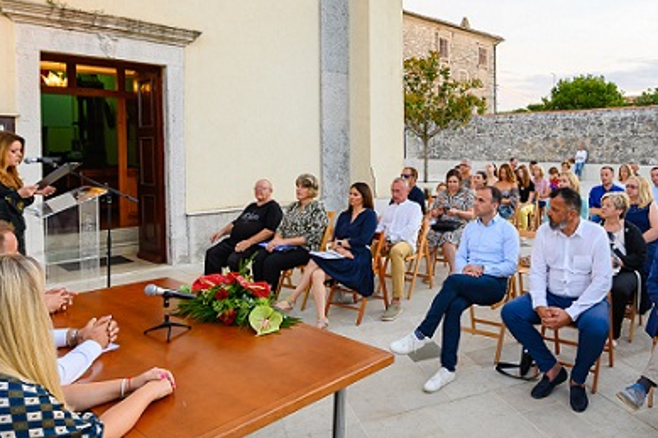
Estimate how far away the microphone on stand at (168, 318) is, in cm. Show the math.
Endpoints: (168, 288), (168, 340)
Real span: about 26.7 cm
Span in pixels = 340 - 288 = 52 px
Focal length: about 520 px
Depth = focal length * real span / span in pixels = 520 * 26.7 / 52 = 267.0 cm
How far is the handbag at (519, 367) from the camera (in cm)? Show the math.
Endpoints: (494, 367), (535, 367)
Real span: about 29.0 cm
Span in pixels = 535 - 494 = 41 px
Depth = focal length * real span / span in pixels = 520 * 29.0 / 41 = 367.8 cm
